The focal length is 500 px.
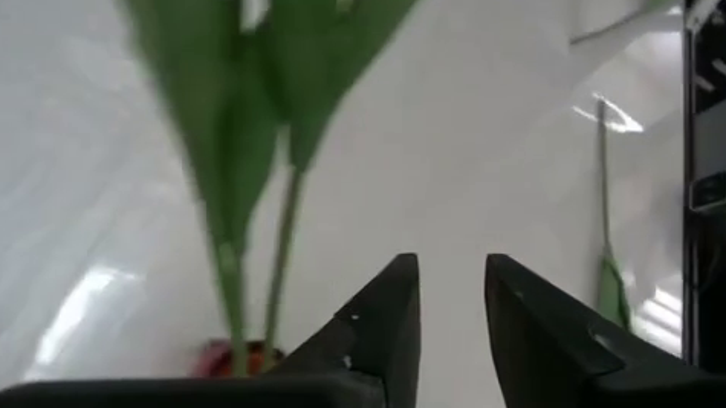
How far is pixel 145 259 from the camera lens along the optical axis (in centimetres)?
30.5

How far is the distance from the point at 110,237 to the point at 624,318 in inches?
15.65

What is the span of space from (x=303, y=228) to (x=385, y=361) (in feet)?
0.944

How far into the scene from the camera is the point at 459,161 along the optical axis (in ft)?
1.372

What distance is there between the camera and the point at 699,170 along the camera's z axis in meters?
0.536

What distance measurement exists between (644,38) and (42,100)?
0.645 metres

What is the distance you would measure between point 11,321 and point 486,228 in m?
0.314

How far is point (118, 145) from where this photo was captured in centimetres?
32.2

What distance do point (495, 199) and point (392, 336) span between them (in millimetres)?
368

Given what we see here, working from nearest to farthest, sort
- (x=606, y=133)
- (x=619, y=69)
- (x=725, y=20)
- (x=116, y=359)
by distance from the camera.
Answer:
(x=116, y=359), (x=606, y=133), (x=619, y=69), (x=725, y=20)

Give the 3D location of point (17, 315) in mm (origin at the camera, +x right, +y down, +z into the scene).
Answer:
(-178, 58, 273)

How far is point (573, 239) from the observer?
43.3 centimetres

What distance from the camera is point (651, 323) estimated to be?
0.430 m

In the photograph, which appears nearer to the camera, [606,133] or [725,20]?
[606,133]

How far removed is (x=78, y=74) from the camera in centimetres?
33.0

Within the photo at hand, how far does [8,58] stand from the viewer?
0.318 meters

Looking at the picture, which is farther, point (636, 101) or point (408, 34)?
point (636, 101)

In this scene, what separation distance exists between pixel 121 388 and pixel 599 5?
691 mm

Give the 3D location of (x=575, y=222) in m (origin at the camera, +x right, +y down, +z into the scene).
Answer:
(0.196, 0.017, 0.441)

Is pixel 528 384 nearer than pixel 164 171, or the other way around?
pixel 528 384

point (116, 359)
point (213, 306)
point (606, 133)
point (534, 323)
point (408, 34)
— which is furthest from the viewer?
point (606, 133)

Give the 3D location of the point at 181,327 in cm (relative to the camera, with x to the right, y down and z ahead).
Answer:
(-10.4, 7.2, 29.8)

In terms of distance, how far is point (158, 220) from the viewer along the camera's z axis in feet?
1.033
